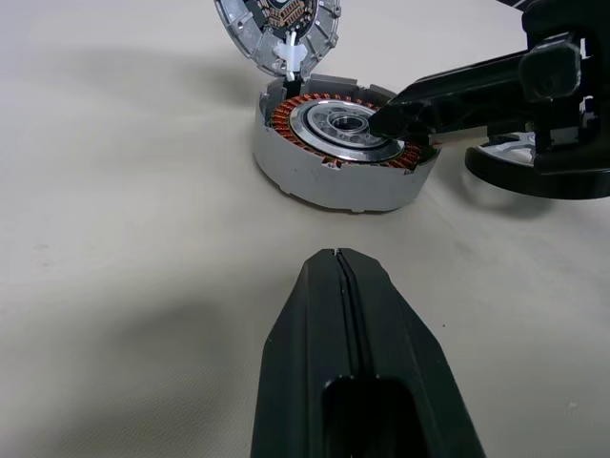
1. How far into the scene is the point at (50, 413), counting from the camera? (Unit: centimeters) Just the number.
9.8
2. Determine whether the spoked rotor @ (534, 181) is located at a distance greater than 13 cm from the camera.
Yes.
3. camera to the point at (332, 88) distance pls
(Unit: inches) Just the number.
8.4
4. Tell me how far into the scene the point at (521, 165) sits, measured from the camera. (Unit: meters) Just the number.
0.178
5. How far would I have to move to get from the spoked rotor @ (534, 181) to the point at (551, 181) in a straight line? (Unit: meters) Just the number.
0.007
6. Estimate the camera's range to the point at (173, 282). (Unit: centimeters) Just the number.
13.4
